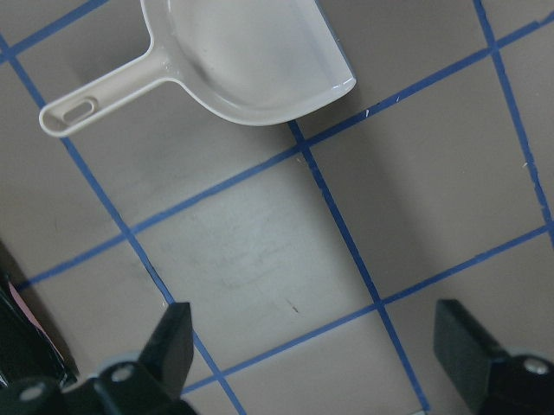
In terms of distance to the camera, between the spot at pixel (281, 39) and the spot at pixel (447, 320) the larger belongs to the spot at pixel (281, 39).
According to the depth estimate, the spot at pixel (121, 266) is 19.8 inches from the camera.
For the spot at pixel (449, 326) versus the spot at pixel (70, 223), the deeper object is the spot at pixel (70, 223).
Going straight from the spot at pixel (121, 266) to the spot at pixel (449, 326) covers 17.8 inches.
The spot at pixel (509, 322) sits 21.5 inches from the camera.
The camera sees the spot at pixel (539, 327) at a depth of 21.7 inches.
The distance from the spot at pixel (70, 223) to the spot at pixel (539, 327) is 24.7 inches.
